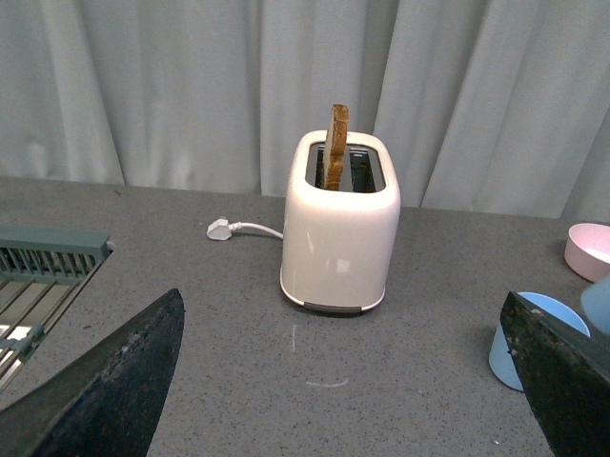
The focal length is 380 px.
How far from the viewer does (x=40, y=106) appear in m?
0.676

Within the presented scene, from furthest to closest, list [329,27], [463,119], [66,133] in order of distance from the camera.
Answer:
[66,133]
[463,119]
[329,27]

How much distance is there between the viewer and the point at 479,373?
41.8cm

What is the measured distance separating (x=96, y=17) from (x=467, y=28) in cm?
56.8

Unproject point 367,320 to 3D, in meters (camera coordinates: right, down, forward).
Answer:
(0.079, 0.108, 0.475)

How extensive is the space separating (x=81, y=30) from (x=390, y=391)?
0.679m

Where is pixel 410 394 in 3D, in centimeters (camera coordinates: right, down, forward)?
(11.0, 16.7, 39.3)

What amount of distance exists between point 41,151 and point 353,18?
623mm

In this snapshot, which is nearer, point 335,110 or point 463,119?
point 335,110

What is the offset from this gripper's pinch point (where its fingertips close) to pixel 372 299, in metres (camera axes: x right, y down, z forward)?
(0.073, 0.062, 0.365)

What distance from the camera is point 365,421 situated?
366 millimetres

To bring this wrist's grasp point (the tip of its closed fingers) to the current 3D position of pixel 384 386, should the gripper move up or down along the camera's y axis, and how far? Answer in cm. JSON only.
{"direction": "down", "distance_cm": 14.2}

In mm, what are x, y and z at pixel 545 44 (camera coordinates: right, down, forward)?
(356, -281, 557)

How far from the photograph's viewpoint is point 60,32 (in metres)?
0.590

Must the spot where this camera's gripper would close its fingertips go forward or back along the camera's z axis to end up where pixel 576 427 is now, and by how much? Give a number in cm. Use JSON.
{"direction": "back", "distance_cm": 2.7}

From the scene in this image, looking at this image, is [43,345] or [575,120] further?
[575,120]

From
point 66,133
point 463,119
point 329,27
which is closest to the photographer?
point 329,27

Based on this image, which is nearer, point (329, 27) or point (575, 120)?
point (329, 27)

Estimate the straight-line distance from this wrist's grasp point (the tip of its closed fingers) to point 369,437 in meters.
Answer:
0.309

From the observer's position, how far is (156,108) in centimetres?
66.9

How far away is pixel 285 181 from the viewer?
0.719m

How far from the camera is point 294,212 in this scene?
41.1cm

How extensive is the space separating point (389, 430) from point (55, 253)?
1.754 feet

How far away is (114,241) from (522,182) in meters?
0.700

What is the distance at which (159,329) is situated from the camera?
83mm

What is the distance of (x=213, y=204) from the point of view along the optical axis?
69.8 centimetres

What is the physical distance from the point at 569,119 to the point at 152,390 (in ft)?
2.411
